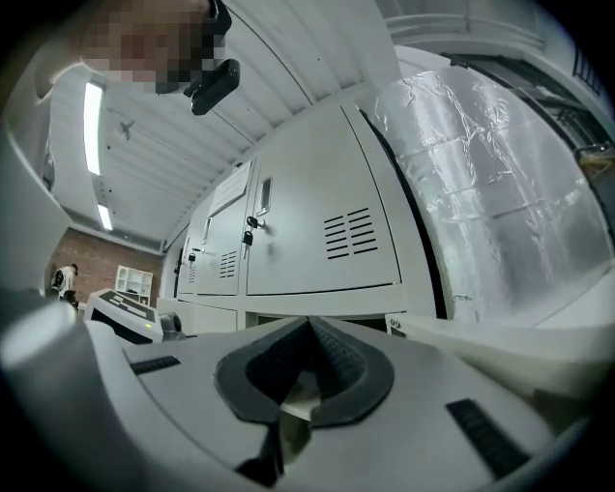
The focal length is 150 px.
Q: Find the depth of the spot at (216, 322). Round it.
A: 30 centimeters
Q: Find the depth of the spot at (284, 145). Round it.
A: 34 centimeters
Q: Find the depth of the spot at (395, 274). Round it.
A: 14 centimeters
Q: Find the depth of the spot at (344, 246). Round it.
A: 19 centimeters
